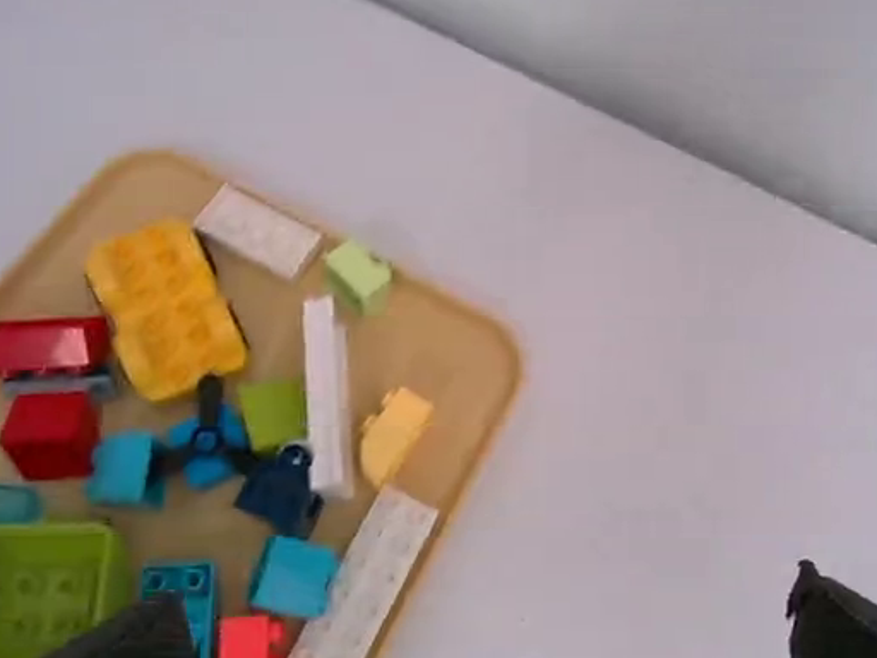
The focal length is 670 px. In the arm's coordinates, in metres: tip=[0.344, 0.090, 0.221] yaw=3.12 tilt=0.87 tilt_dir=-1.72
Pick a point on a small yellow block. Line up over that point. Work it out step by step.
Small yellow block: pixel (393, 434)
Spot straight below the gripper: (416, 648)
Error right in the image ≈ -0.016 m
Error up in the image ≈ 0.097 m
Image right, in the arm's axes = (cos(yaw), sin(yaw)) = (cos(3.12), sin(3.12)) = (-1.000, 0.022)
Image up, in the arm's axes = (-sin(yaw), cos(yaw)) = (-0.022, -1.000)
Move = error right × image right + error up × image up = -0.016 × (-1.000, 0.022) + 0.097 × (-0.022, -1.000) = (0.014, -0.097) m
Goal = tip + move = (0.344, 0.090) + (0.014, -0.097) = (0.358, -0.007) m
Length of the move = √(0.014² + (-0.097)²) = 0.098 m
Already lined up (within 0.02 m)? 0.098 ≥ 0.02, so no
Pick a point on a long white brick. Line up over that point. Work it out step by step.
Long white brick: pixel (367, 592)
Spot straight below the gripper: (416, 648)
Error right in the image ≈ -0.025 m
Error up in the image ≈ 0.024 m
Image right, in the arm's axes = (cos(yaw), sin(yaw)) = (cos(3.12), sin(3.12)) = (-1.000, 0.022)
Image up, in the arm's axes = (-sin(yaw), cos(yaw)) = (-0.022, -1.000)
Move = error right × image right + error up × image up = -0.025 × (-1.000, 0.022) + 0.024 × (-0.022, -1.000) = (0.024, -0.025) m
Goal = tip + move = (0.344, 0.090) + (0.024, -0.025) = (0.368, 0.065) m
Length of the move = √(0.024² + (-0.025)²) = 0.035 m
Already lined up (within 0.02 m)? 0.035 ≥ 0.02, so no
